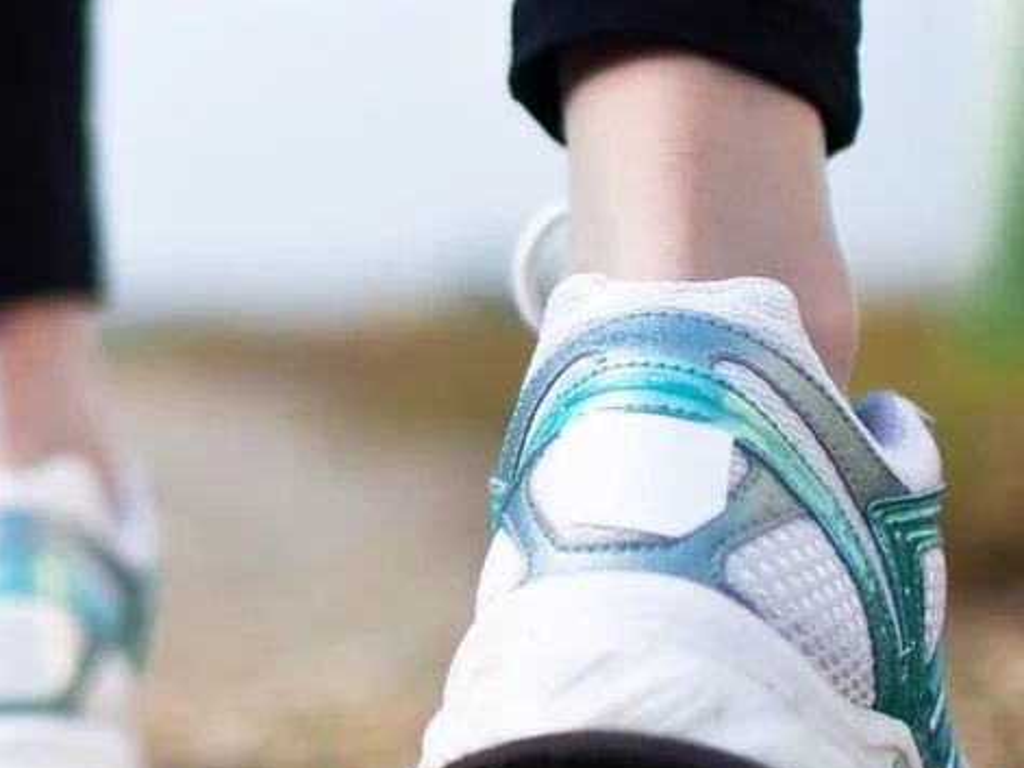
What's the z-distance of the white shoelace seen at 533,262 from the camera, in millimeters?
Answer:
640
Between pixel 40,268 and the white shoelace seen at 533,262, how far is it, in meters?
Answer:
0.207
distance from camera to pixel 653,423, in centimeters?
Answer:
56.8
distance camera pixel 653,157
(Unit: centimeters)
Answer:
58.3
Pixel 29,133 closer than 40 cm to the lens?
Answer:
no
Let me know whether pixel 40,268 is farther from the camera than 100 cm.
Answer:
no
